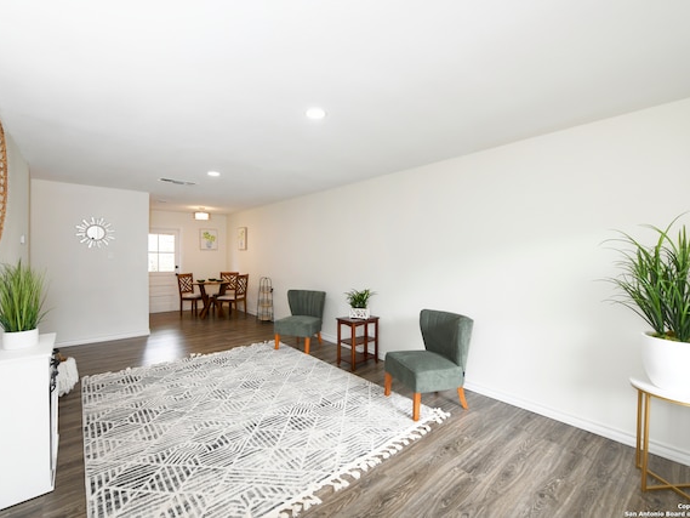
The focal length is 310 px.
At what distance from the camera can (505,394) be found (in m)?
3.06

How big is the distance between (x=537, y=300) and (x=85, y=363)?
5203 mm

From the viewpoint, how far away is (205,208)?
7.06 m

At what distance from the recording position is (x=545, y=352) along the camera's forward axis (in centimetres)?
279

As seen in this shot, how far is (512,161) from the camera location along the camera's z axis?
299 centimetres

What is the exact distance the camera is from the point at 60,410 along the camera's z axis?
2.74 meters

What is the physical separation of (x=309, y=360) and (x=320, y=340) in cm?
92

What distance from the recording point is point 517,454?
89.4 inches

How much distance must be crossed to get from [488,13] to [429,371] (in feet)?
7.96

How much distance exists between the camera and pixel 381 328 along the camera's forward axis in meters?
4.26

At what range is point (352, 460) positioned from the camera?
2152mm

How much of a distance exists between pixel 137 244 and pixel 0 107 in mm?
3253

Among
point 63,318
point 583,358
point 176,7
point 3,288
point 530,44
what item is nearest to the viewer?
point 176,7

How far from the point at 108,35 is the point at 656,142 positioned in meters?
3.47

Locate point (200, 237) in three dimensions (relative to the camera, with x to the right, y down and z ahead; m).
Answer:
(-3.77, -0.57, 8.15)

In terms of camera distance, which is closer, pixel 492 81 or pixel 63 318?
pixel 492 81

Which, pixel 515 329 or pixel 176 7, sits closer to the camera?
pixel 176 7

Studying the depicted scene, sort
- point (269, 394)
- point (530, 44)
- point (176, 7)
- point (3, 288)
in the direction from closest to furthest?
point (176, 7) < point (530, 44) < point (3, 288) < point (269, 394)

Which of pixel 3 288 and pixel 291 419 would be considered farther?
pixel 291 419

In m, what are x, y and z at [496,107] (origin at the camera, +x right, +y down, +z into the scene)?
(1.08, -1.08, 2.26)

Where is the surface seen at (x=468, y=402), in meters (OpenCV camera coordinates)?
(1.20, 1.39, 3.07)

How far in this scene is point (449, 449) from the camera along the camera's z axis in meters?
2.31

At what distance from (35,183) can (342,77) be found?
5.16m
